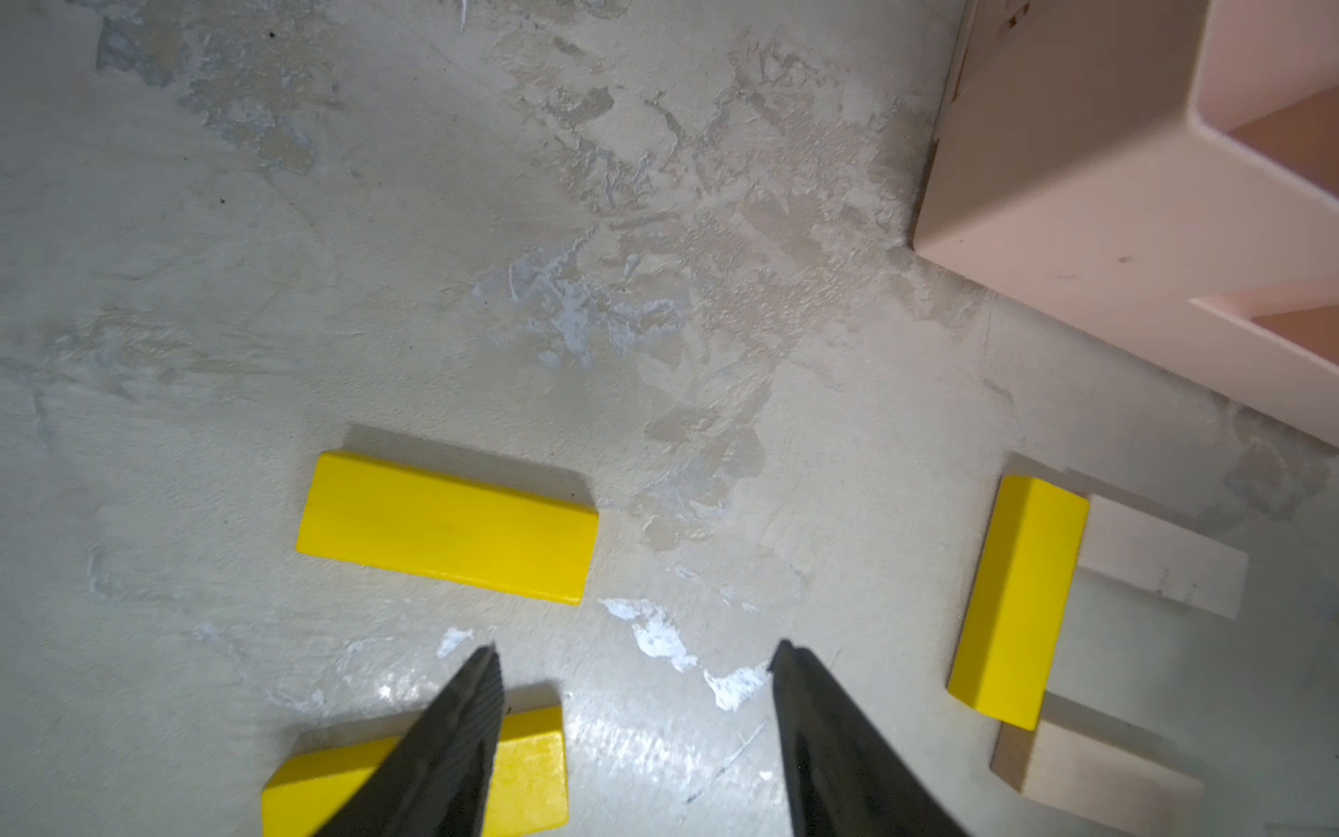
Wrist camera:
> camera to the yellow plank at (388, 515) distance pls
Approximately 14.9cm
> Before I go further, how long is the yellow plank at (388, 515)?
Approximately 8.9cm
